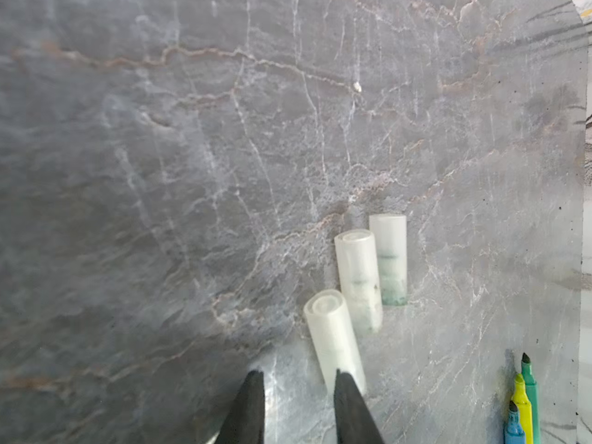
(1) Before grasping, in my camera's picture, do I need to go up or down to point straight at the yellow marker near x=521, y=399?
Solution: down
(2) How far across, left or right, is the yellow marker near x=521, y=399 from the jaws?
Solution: 19.4cm right
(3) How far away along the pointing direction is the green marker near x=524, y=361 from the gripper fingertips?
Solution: 13.2cm
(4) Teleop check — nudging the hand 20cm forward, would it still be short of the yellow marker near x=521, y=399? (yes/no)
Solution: no
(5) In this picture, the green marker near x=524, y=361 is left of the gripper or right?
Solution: right
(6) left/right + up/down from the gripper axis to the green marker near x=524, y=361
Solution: 20.7cm right / 15.7cm down
